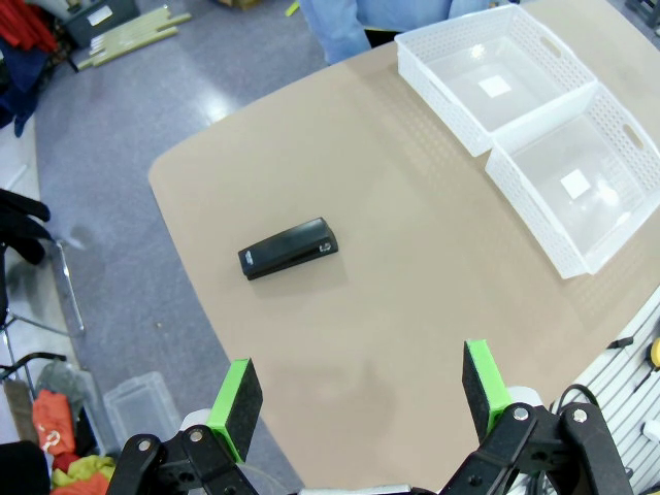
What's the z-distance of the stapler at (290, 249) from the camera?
Roughly 43.0 centimeters from the viewpoint.
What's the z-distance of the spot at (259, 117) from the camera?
Roughly 54.1 centimeters from the viewpoint.
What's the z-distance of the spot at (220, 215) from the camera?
Roughly 49.5 centimeters from the viewpoint.
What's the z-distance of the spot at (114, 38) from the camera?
Roughly 189.8 centimeters from the viewpoint.
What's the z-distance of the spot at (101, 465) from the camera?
Roughly 103.5 centimeters from the viewpoint.
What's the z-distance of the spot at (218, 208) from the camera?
Roughly 49.8 centimeters from the viewpoint.
